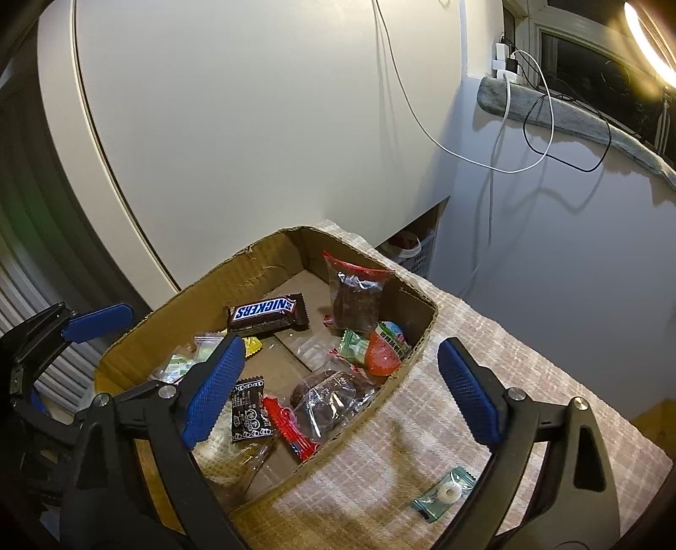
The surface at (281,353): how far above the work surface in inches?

0.0

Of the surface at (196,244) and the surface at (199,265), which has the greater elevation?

surface at (196,244)

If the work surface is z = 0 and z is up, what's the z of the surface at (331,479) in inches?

0.0

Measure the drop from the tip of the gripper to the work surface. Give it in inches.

3.5

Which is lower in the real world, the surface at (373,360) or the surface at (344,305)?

surface at (373,360)

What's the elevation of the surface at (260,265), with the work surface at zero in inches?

1.5

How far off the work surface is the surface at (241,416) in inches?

1.8

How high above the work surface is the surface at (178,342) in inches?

1.0

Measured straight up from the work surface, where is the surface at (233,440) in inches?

1.7

